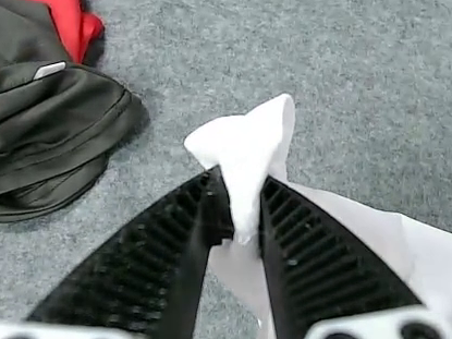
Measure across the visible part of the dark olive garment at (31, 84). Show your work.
Real size ≈ 14.0 cm
Endpoints: (31, 1), (31, 217)
Size in pixels = 217 - 1 = 216 px
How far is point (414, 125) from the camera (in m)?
0.347
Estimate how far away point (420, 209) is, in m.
0.321
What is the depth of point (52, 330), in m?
0.075
